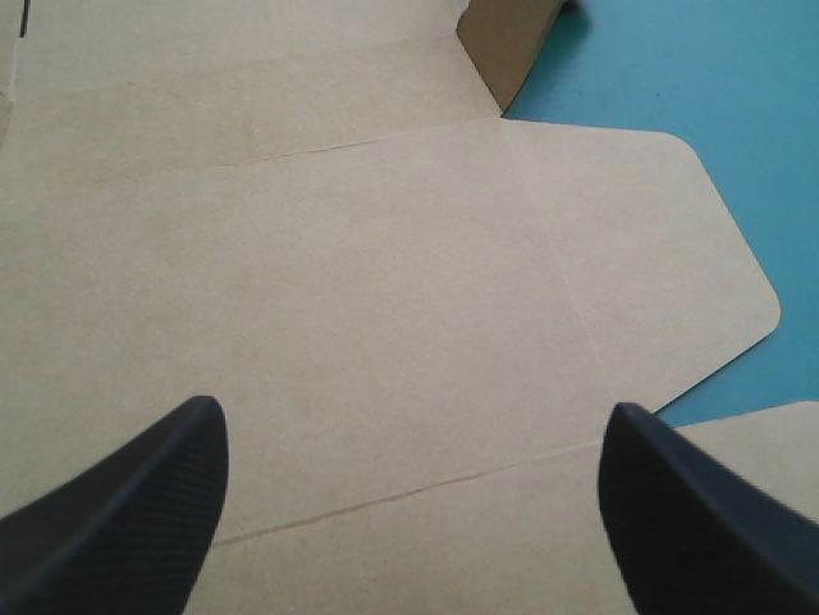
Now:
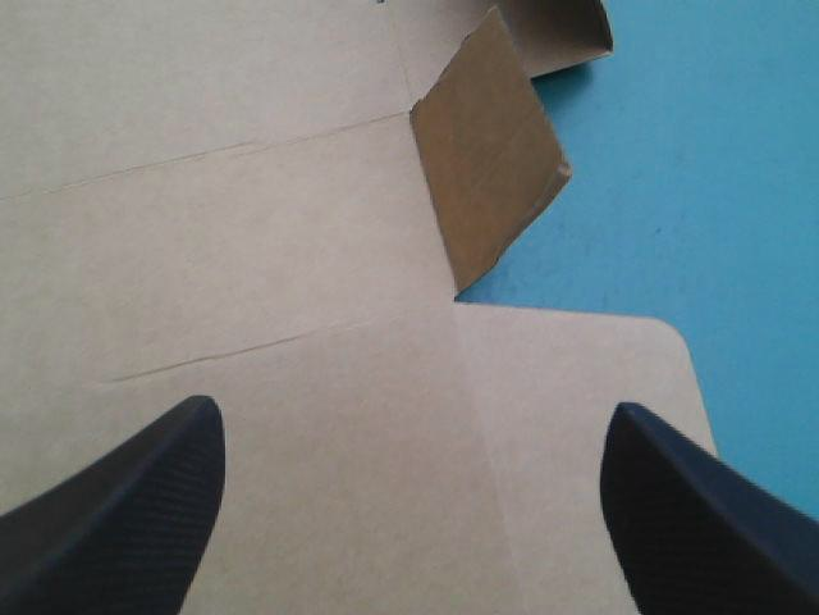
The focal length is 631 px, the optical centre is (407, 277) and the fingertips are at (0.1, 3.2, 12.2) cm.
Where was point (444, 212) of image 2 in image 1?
[488, 66]
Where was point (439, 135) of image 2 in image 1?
[481, 16]
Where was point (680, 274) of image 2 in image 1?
[680, 119]
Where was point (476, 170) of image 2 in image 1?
[513, 13]
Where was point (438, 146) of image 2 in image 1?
[480, 25]
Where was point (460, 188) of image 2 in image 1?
[499, 36]
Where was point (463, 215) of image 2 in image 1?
[504, 54]
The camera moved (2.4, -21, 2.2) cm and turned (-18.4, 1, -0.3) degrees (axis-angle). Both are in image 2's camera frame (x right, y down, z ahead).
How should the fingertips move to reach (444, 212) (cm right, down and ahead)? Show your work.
Same point in image 1: (488, 66)
Lens distortion: small
Corrected for the turn = (488, 66) rotated by (18.4, -1, 0.3) degrees = (493, -195)
Disparity in y = -195 - 212 = -407 px
Pixels from centre = -195 - 277 = -472 px
Depth = (focal length · move down - pixels from centre · move ahead) / disparity = (631 · (-21) - (-472) · 2.2) / (-407) = (-13251 - (-1038.4)) / (-407) = -12212.6 / (-407) = 30.0 cm
Right of the camera = (x - centre x) · depth / focal length = (444 - 407) · 30.0 / 631 = 1.8 cm
Down from the camera = (y - centre y) · depth / focal length = (212 - 277) · 30.0 / 631 = -3.1 cm
Offset = (right, down, depth) - fingertips = (1.8, -3.1, 30.0) - (0.1, 3.2, 12.2) = (1.7, -6.3, 17.8) cm
Between the fingers? no
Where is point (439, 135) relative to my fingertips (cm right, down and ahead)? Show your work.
Same point in image 1: (481, 16)
Lens distortion: small
Corrected for the turn = (481, 16) rotated by (18.4, -1, 0.3) degrees = (487, -268)
Disparity in y = -268 - 135 = -403 px
Pixels from centre = -268 - 277 = -545 px
Depth = (focal length · move down - pixels from centre · move ahead) / disparity = (631 · (-21) - (-545) · 2.2) / (-403) = (-13251 - (-1199)) / (-403) = -12052 / (-403) = 29.9 cm
Right of the camera = (x - centre x) · depth / focal length = (439 - 407) · 29.9 / 631 = 1.5 cm
Down from the camera = (y - centre y) · depth / focal length = (135 - 277) · 29.9 / 631 = -6.7 cm
Offset = (right, down, depth) - fingertips = (1.5, -6.7, 29.9) - (0.1, 3.2, 12.2) = (1.4, -9.9, 17.7) cm
Between the fingers? no
